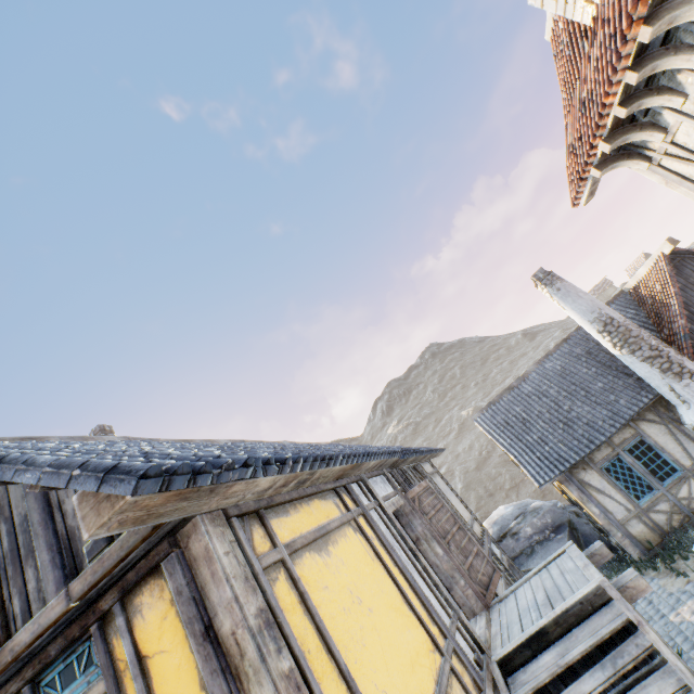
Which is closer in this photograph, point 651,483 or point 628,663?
point 628,663

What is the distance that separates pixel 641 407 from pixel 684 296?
357 cm

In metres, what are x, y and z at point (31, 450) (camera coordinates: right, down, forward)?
(-2.42, 0.80, 2.67)

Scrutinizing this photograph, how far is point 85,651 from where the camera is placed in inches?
103

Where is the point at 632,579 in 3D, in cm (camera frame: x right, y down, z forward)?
(340, 277, 413)

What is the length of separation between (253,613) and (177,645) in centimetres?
55

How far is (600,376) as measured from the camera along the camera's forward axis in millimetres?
11914

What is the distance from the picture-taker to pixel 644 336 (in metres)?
10.2

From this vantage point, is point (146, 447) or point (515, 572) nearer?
point (146, 447)

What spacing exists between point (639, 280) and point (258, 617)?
15445mm

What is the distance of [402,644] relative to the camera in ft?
11.3

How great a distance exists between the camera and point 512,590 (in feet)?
19.0

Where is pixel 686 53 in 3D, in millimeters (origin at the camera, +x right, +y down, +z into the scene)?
(3454, -2980, 3525)

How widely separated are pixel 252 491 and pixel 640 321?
1476 cm

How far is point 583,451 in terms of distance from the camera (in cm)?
1066

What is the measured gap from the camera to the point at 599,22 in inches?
170

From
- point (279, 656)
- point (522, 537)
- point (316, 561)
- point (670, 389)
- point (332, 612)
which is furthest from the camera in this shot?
point (522, 537)

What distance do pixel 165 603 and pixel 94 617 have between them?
2.10 feet

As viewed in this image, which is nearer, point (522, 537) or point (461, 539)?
point (461, 539)

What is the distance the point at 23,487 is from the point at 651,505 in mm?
14057

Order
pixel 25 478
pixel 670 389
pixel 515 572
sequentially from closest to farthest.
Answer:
pixel 25 478
pixel 670 389
pixel 515 572

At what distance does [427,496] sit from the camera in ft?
23.9

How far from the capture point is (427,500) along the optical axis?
7152 millimetres
